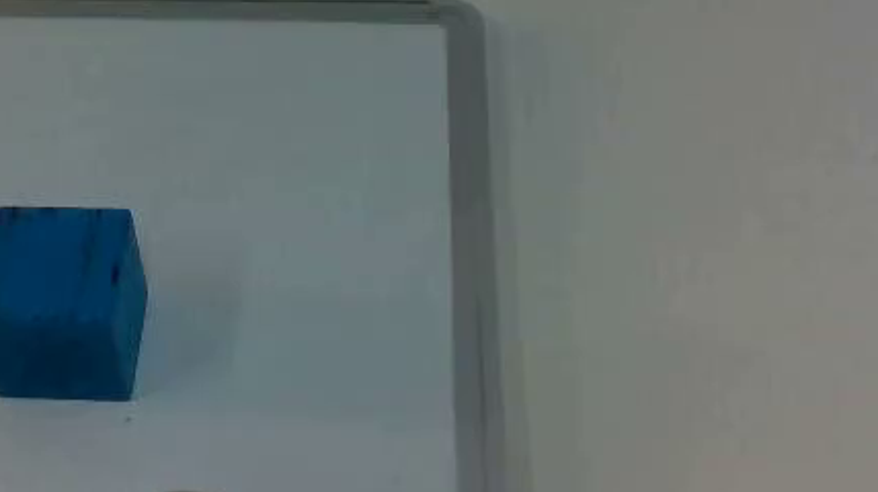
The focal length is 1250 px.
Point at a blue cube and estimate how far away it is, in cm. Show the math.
Position in the image: (58, 300)
Edge pixels: (54, 396), (60, 210)
Apparent size = √((60 - 54)² + (396 - 210)²) = 186 px
Actual size ≈ 6.6 cm
Depth = focal length · actual size / apparent size = 1250 · 6.6 / 186 = 44.4 cm
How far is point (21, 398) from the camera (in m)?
0.449
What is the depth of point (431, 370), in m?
0.449
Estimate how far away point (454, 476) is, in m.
0.422
